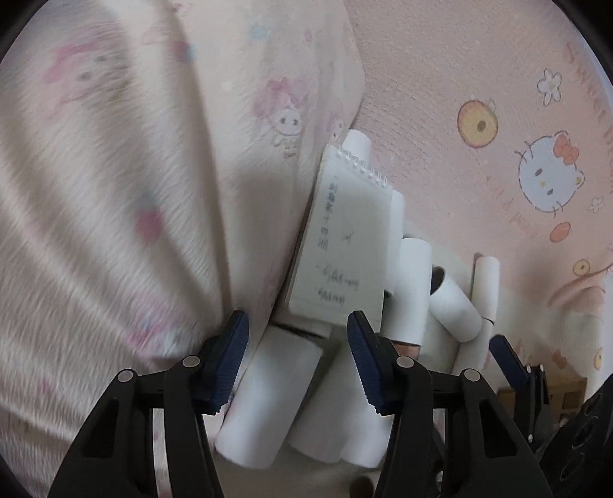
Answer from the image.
Question: Given the point at (417, 437) and the point at (477, 216), return the one closer to the camera.
Answer: the point at (417, 437)

Question: Which is the closer of the two, the point at (220, 438) or the point at (200, 321)?
Answer: the point at (200, 321)

Question: Is the point at (237, 453) farther from the camera than the point at (412, 152), or is it the other way around?
Answer: the point at (412, 152)

Question: Q: distance between the point at (417, 437) and the point at (200, 321) (cm)?
Answer: 8.9 cm

Question: I'm checking: the point at (465, 262) further than 21 cm from the camera?
Answer: yes

Question: The point at (412, 152) is how far from the point at (465, 262) (cm)?
Answer: 16.8 cm

